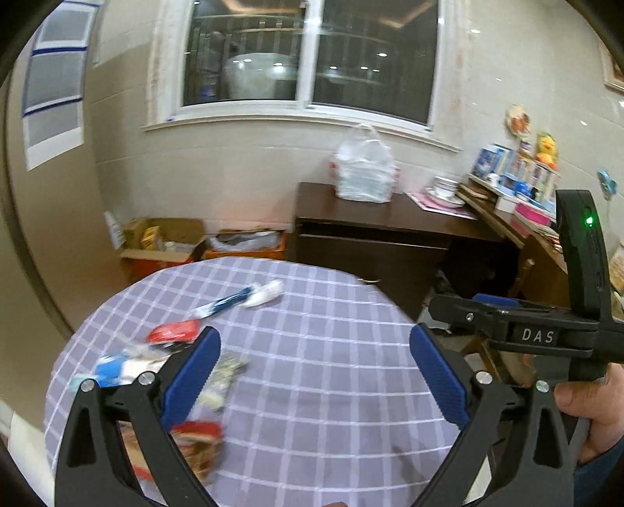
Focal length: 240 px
camera-to-spot at 490,358 distance (inches) = 27.0
the spot at 311,408/the spot at 461,235 closer to camera = spot at 311,408
depth reading for the spot at 271,243 (inches) = 41.0
the spot at 420,440 distance from lens (inches) = 7.4
point-to-point distance the spot at 311,408–the spot at 461,235 (inches) = 33.5
depth at the spot at 508,174 (inches) = 31.4
direct distance the spot at 508,174–the spot at 271,243 (inches) = 46.2
the spot at 298,163 ↔ the spot at 420,440 distance (inches) = 42.9
